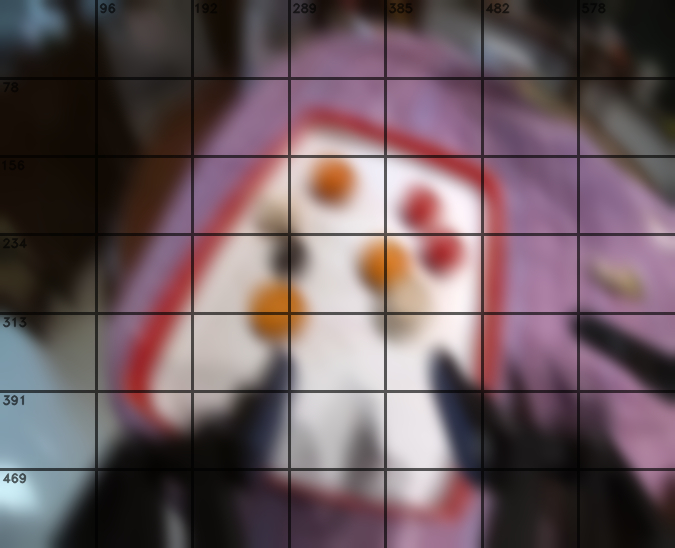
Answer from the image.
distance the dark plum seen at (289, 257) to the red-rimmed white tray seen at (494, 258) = 0.158 metres
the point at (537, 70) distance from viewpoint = 1.056 metres
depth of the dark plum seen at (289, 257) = 0.209 metres
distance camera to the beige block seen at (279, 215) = 0.223 metres
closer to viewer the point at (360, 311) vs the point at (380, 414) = the point at (380, 414)
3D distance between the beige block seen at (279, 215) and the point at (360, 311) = 0.089 metres
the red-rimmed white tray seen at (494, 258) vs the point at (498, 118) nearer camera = the red-rimmed white tray seen at (494, 258)
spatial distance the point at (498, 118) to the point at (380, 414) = 0.463 metres
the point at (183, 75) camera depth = 0.502 metres
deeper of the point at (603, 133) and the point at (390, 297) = the point at (603, 133)
